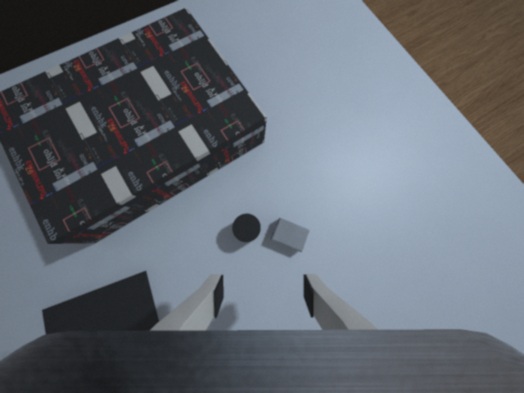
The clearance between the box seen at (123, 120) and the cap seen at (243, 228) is 65 mm.
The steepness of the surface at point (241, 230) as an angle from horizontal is 0 deg.
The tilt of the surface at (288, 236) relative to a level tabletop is 0 deg.
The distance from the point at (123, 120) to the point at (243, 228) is 159 mm.
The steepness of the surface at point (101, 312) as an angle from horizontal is 0 deg.
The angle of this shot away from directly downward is 12 deg.
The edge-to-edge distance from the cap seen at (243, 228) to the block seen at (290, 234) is 14 mm.
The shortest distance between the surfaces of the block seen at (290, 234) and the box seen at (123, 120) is 90 mm.
